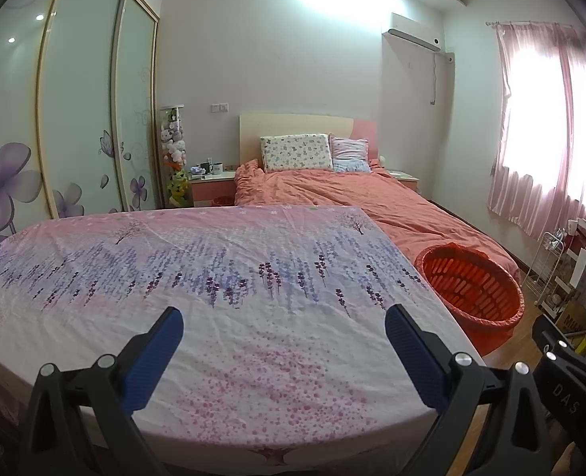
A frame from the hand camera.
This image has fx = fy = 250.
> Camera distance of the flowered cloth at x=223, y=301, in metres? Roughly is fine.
Estimated at 0.3 m.
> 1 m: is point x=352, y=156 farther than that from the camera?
Yes.
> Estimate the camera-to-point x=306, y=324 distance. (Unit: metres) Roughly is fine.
About 0.3 m.
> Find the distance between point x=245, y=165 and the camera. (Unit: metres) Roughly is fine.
About 2.1 m from the camera.
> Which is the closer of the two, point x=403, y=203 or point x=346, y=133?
Point x=403, y=203 is closer.
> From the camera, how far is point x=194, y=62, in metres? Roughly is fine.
1.8 m, roughly.
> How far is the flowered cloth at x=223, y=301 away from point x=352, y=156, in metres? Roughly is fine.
Just about 2.3 m.
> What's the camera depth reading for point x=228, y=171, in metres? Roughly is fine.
2.3 m, roughly.
